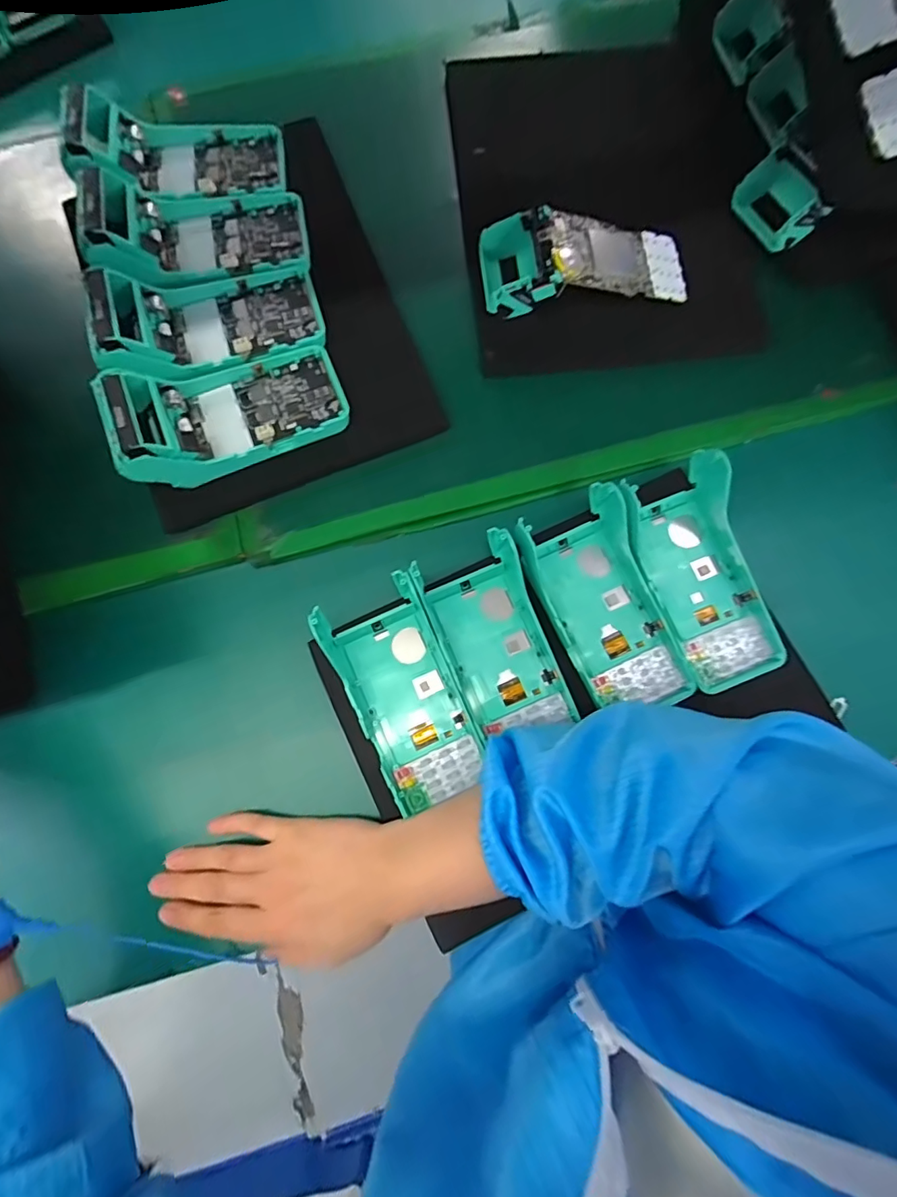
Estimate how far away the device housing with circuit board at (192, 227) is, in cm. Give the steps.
Edges: (76, 218), (310, 250)
Real size ≈ 19.3 cm
Size in pixels = √((310 - 76)² + (250 - 218)²) = 236 px
Focal length ≈ 510 px
Distance = focal length × real size / size in pixels = 510 × 19.3 / 236 = 41.7 cm
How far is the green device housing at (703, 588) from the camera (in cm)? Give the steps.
Edges: (671, 474), (734, 687)
Real size ≈ 17.0 cm
Size in pixels = √((734 - 671)² + (687 - 474)²) = 222 px
Distance = focal length × real size / size in pixels = 510 × 17.0 / 222 = 39.1 cm
